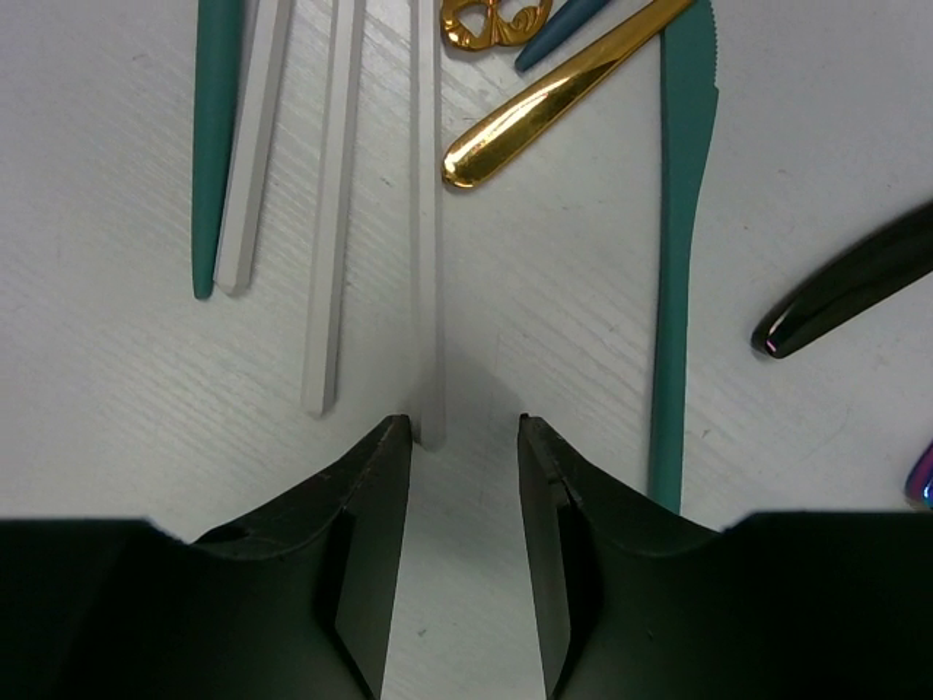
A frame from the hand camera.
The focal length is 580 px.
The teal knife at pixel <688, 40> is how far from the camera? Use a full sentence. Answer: From the lens, the teal knife at pixel <688, 40> is about 13.8 cm away.
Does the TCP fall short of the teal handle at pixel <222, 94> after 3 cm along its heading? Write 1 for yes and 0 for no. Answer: 1
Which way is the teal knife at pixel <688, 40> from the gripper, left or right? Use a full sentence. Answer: In this image, the teal knife at pixel <688, 40> sits on the gripper's right.
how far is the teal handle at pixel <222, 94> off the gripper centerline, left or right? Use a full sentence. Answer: I need to move sideways to line up with the teal handle at pixel <222, 94>, and the move is 5.5 cm left.
